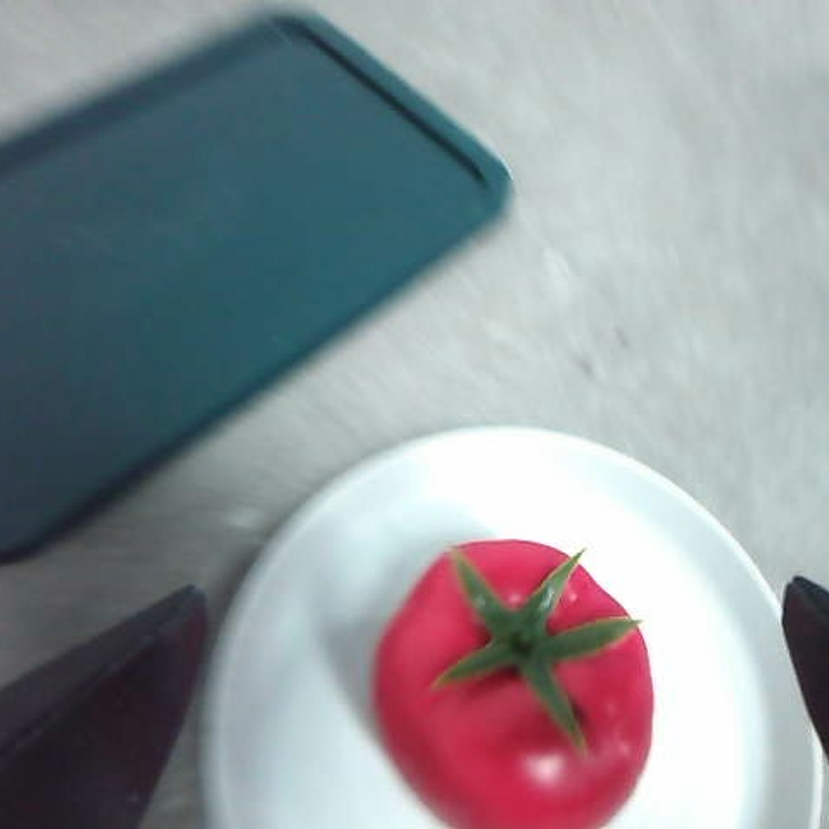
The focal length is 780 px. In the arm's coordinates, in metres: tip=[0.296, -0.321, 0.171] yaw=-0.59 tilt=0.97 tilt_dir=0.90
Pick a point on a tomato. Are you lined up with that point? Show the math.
Tomato: pixel (513, 724)
Where the gripper would land if lowered vertically: (464, 739)
Error right in the image: about 0.012 m
Error up in the image: about 0.003 m
Image right, in the arm's axes = (cos(yaw), sin(yaw)) = (cos(-0.59), sin(-0.59)) = (0.831, -0.556)
Image up, in the arm's axes = (-sin(yaw), cos(yaw)) = (0.556, 0.831)
Move = error right * image right + error up * image up = 0.012 * (0.831, -0.556) + 0.003 * (0.556, 0.831) = (0.012, -0.004) m
Target = tip + move = (0.296, -0.321) + (0.012, -0.004) = (0.308, -0.325) m
Distance to move = sqrt(0.012^2 + (-0.004)^2) = 0.013 m
Lined up (within 0.02 m)? 0.013 < 0.02, so yes
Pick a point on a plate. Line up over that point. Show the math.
Plate: pixel (296, 759)
Where the gripper would land if lowered vertically: (464, 739)
Error right in the image: about -0.047 m
Error up in the image: about 0.004 m
Image right, in the arm's axes = (cos(yaw), sin(yaw)) = (cos(-0.59), sin(-0.59)) = (0.831, -0.556)
Image up, in the arm's axes = (-sin(yaw), cos(yaw)) = (0.556, 0.831)
Move = error right * image right + error up * image up = -0.047 * (0.831, -0.556) + 0.004 * (0.556, 0.831) = (-0.037, 0.029) m
Target = tip + move = (0.296, -0.321) + (-0.037, 0.029) = (0.259, -0.292) m
Distance to move = sqrt((-0.037)^2 + 0.029^2) = 0.047 m
Lined up already (within 0.02 m)? 0.047 >= 0.02, so no
